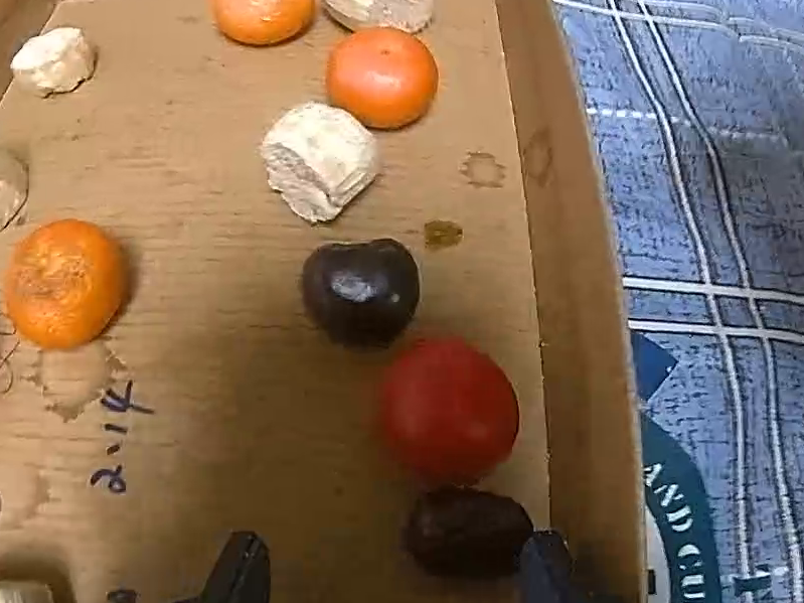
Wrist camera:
Treating the image as a 2D array with row 0 at the bottom, is the dark date in a lower-numbered row than the dark plum? yes
Would the box @ (576, 230) be cut away before the middle if you cropped the photo bit by bit from its right side? yes
